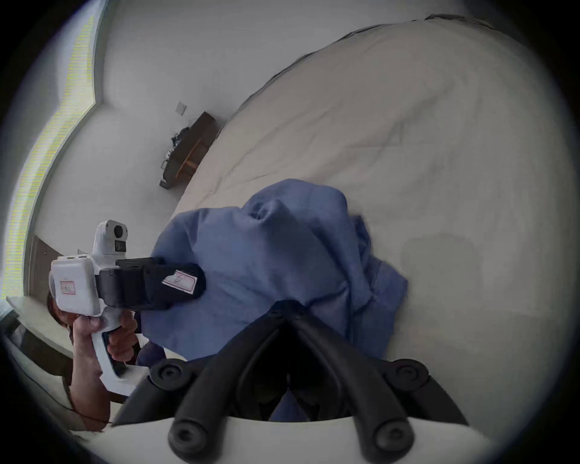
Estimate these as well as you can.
lens-to-point (263, 131) distance = 34.3 cm
measured distance point (185, 148) to point (263, 131) = 129.8 cm
point (344, 147) distance from viewpoint = 15.0 cm
